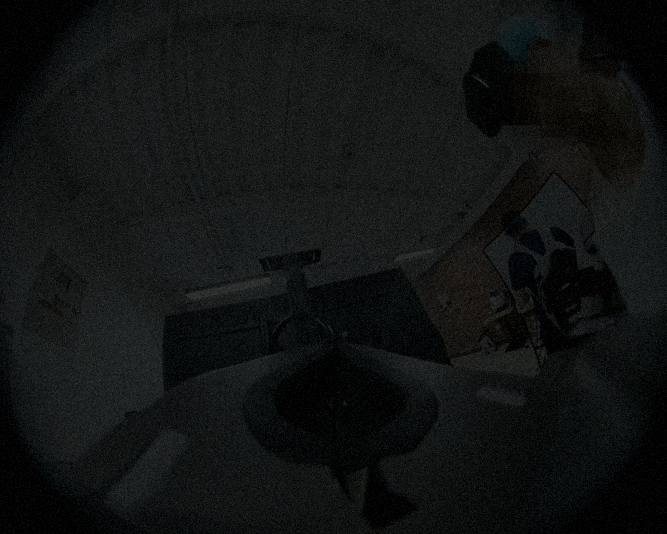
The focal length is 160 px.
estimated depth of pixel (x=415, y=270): 424 cm
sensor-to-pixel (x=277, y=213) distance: 170 cm
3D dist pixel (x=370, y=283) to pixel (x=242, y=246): 186 cm
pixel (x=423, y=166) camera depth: 169 cm
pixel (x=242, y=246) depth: 192 cm
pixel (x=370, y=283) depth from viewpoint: 73 cm
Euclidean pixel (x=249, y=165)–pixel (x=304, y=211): 80 cm
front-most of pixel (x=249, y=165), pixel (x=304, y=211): pixel (x=249, y=165)
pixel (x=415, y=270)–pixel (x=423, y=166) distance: 315 cm
